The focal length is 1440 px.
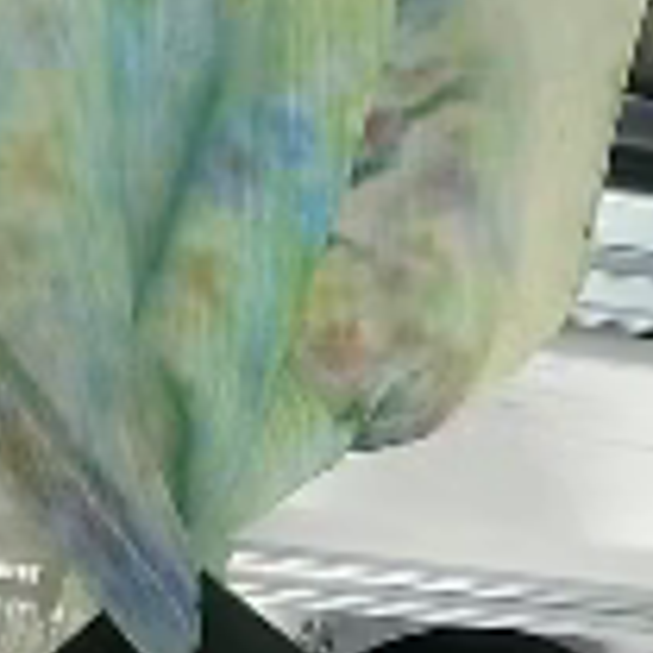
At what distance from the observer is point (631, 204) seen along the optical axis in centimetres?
37.3

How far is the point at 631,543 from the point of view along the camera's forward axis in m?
0.42

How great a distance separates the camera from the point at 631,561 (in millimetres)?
423

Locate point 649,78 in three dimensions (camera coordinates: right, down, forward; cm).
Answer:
(7.6, -5.8, 35.8)

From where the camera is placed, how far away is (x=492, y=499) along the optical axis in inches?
16.11

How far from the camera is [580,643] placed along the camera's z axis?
0.43 m

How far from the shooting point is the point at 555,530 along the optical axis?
416 mm

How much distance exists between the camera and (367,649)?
433 millimetres

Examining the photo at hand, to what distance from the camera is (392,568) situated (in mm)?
419

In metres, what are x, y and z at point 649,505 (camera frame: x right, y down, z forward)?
(0.090, 0.051, 0.414)

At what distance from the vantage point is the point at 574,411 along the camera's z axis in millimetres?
398

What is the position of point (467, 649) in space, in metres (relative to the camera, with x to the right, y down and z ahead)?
(0.042, 0.096, 0.428)
